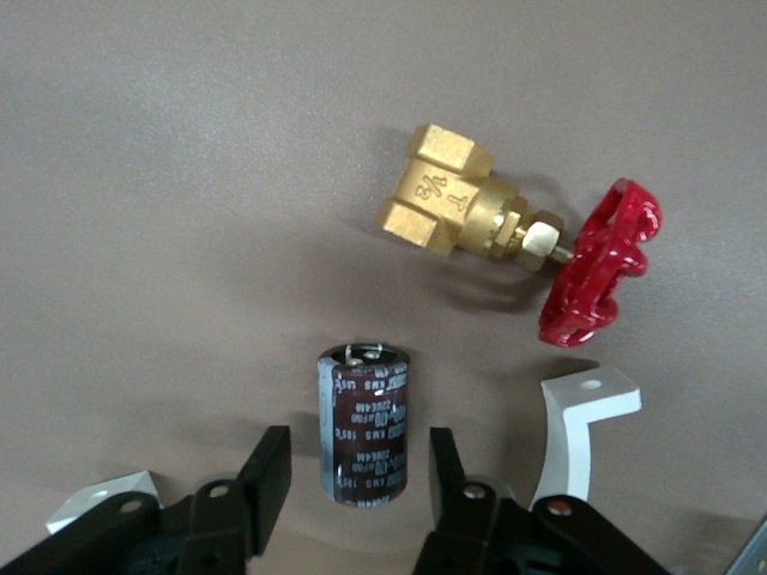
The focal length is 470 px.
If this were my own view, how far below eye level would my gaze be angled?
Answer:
81 degrees
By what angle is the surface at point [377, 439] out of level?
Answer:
19 degrees
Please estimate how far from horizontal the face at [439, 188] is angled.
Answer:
14 degrees
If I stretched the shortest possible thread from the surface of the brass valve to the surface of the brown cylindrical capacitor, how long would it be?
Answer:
3.6 cm
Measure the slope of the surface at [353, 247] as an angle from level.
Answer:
0 degrees
